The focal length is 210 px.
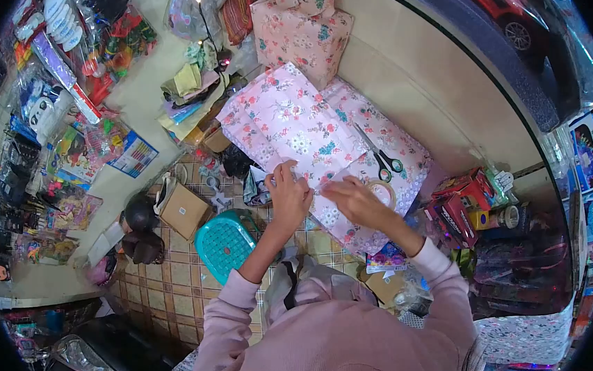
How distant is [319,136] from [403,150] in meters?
0.23

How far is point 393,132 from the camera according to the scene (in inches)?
19.99

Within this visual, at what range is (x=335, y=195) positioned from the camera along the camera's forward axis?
0.43 metres

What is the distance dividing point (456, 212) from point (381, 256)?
0.47 metres

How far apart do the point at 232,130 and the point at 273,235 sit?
0.907 feet

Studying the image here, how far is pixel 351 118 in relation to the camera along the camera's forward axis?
1.683ft

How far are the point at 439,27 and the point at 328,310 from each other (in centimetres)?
37.3

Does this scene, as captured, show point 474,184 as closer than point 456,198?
Yes

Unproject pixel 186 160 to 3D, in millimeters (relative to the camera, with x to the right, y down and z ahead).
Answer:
(-864, -190, 1514)

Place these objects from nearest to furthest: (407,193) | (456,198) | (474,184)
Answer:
(474,184)
(456,198)
(407,193)

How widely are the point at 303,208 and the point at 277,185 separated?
0.225 feet

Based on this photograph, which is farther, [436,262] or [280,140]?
[280,140]

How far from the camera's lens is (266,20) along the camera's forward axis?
0.36m

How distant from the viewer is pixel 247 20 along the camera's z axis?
0.40m

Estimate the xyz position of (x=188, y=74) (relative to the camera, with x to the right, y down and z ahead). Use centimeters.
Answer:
(-51.3, -51.8, 81.9)

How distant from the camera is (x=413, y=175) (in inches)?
19.38

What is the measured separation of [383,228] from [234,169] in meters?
1.00

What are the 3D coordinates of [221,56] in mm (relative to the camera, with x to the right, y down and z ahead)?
(-364, -615, 845)

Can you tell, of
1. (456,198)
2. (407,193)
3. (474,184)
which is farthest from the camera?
(407,193)

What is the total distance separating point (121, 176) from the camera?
102.5cm

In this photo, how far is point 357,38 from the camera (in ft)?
1.30

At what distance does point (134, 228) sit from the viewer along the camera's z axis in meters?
1.21
